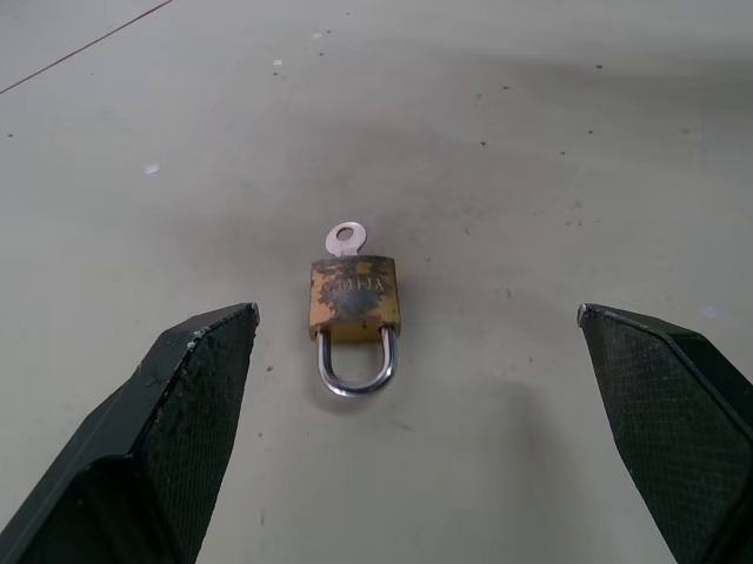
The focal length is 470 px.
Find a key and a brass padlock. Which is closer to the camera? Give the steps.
Key: at (346, 239), depth ≈ 14.1 cm
Brass padlock: at (354, 297), depth ≈ 11.9 cm
Compare the depths: 11.9 < 14.1
Closer to the camera: brass padlock
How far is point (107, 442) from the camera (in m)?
0.057
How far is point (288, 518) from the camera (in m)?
0.084
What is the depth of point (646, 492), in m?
0.076
